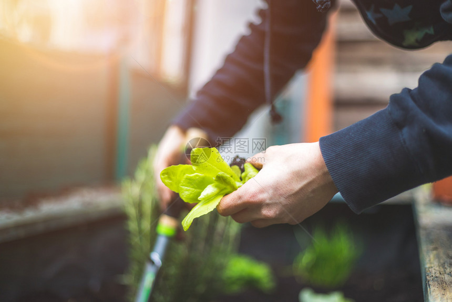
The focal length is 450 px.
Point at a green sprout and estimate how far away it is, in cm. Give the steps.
Pixel: (328, 258)
Opposite edges: (299, 280), (352, 235)
Apparent size = sqrt((352 - 299)^2 + (280 - 235)^2) = 70 px
Actual size: about 12.0 cm
Distance = focal length * actual size / apparent size = 450 * 12.0 / 70 = 77.1 cm
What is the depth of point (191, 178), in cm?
28.2
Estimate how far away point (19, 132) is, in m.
0.715
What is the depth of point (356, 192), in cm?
27.6
